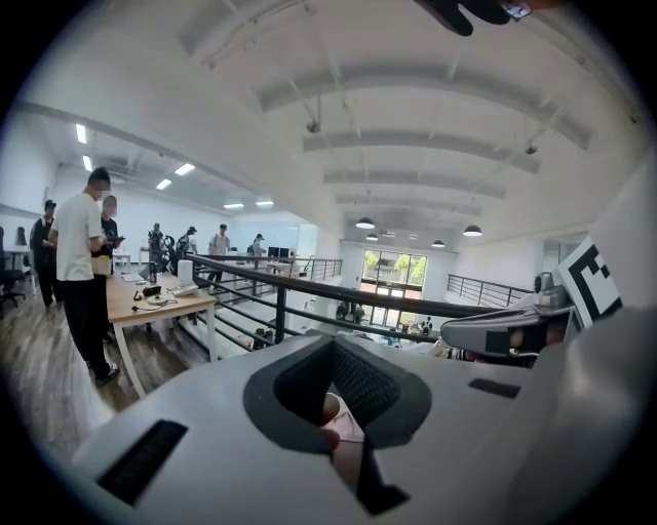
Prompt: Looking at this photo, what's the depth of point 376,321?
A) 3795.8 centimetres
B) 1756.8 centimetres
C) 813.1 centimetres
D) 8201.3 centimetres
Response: C

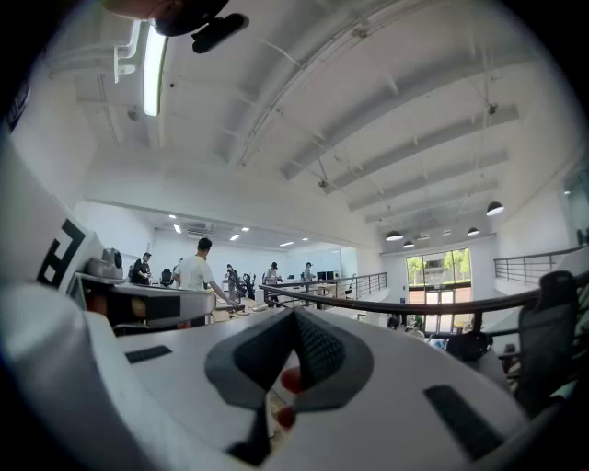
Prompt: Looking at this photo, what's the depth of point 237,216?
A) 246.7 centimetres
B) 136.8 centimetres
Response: A

